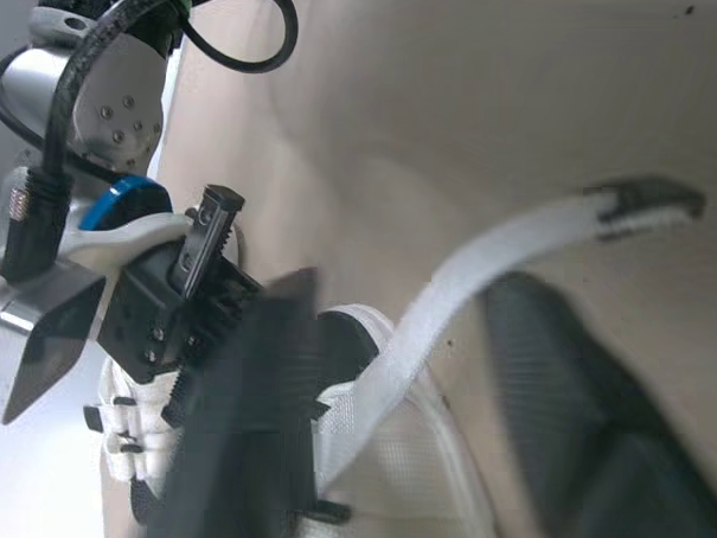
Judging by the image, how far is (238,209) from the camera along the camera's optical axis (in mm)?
180

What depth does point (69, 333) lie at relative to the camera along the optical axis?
154 mm

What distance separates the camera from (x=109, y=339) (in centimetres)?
19.2

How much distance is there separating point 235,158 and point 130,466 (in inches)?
9.46

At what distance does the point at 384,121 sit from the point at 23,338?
0.521 ft

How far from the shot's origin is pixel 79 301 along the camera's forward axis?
153 mm

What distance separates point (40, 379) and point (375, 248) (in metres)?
0.13

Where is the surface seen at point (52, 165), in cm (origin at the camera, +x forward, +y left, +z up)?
(13.6, 9.0, 3.1)

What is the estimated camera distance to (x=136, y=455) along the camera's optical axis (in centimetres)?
33.5

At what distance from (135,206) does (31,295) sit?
0.08 m

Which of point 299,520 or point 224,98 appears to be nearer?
point 299,520

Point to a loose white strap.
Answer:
(497, 257)

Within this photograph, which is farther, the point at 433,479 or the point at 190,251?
the point at 190,251

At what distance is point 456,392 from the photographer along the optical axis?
155 millimetres

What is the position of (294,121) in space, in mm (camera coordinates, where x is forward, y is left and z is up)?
(289, 40, 92)

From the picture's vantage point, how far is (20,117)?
19.4cm

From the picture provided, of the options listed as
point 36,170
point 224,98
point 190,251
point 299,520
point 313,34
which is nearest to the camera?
point 299,520

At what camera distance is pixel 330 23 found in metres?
0.27
